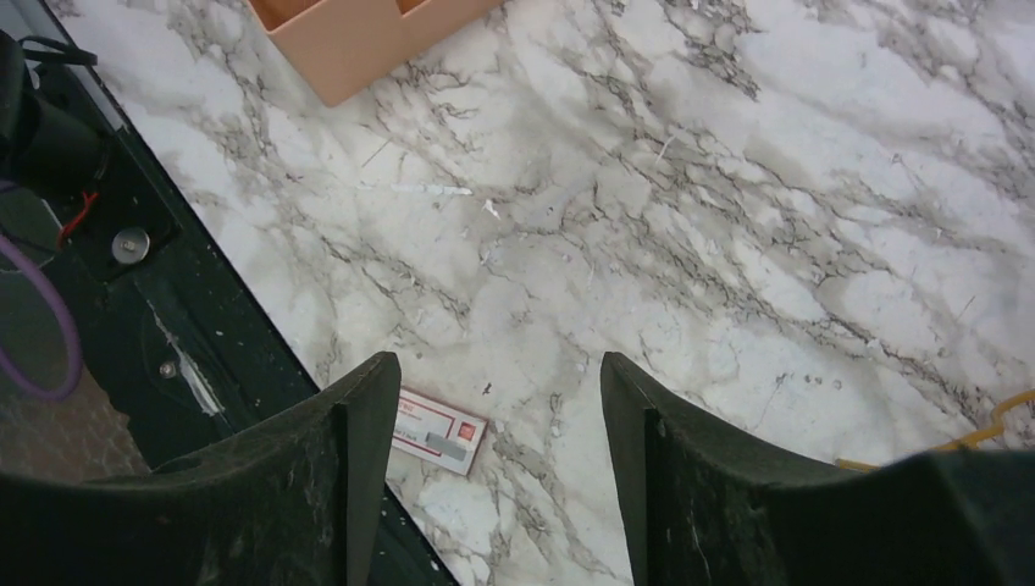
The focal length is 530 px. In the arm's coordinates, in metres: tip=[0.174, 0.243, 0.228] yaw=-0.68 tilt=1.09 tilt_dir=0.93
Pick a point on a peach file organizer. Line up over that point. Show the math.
Peach file organizer: pixel (347, 39)
Spot straight below the gripper: (538, 392)
Error right in the image ≈ -0.126 m
Error up in the image ≈ 0.238 m
Image right, in the arm's axes = (cos(yaw), sin(yaw)) = (cos(-0.68), sin(-0.68)) = (0.778, -0.629)
Image up, in the arm's axes = (-sin(yaw), cos(yaw)) = (0.629, 0.778)
Move = error right × image right + error up × image up = -0.126 × (0.778, -0.629) + 0.238 × (0.629, 0.778) = (0.052, 0.264) m
Goal = tip + move = (0.174, 0.243) + (0.052, 0.264) = (0.226, 0.507) m
Length of the move = √(0.052² + 0.264²) = 0.269 m
Lined up to begin with (within 0.02 m)? 0.269 ≥ 0.02, so no
